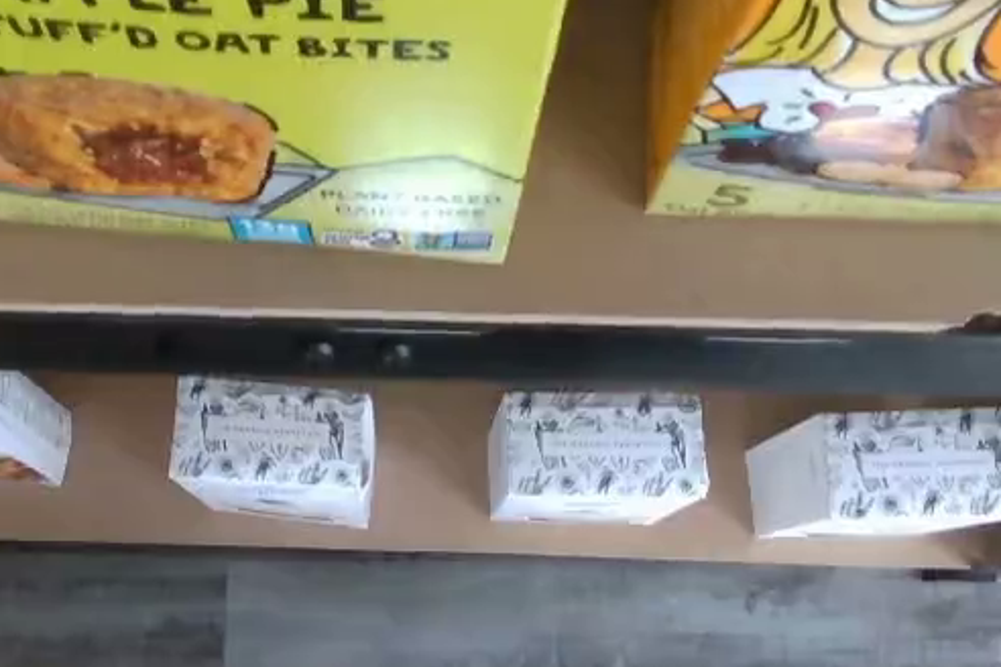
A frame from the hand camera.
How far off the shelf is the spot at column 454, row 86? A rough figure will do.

3 inches.

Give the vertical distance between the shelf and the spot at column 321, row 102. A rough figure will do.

3 inches.

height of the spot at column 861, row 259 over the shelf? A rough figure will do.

0 inches.

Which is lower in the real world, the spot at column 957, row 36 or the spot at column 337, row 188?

The spot at column 337, row 188.

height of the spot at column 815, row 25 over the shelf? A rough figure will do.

3 inches.

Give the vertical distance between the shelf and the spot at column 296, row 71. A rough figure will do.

3 inches.

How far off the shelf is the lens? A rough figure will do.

11 inches.

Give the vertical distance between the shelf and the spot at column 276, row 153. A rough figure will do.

2 inches.

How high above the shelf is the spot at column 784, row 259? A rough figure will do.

0 inches.

